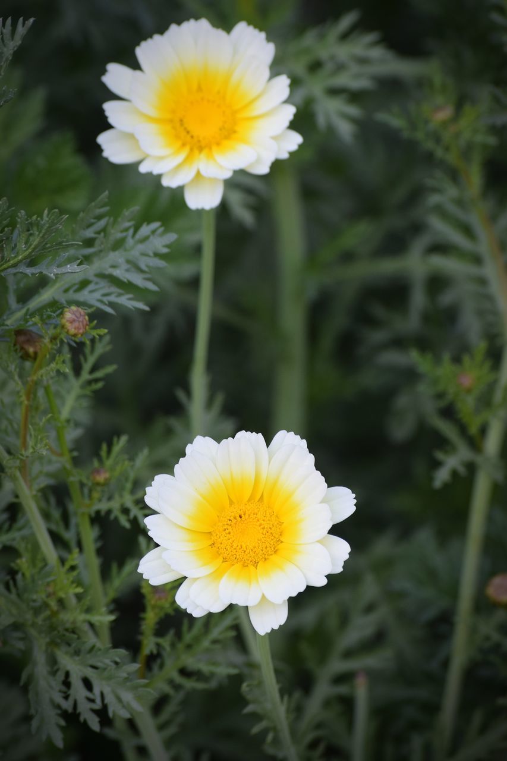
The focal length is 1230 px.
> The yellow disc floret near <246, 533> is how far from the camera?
32.4 centimetres
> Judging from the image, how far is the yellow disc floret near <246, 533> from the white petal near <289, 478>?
1.9 centimetres
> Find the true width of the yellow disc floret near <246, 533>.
1.9 centimetres
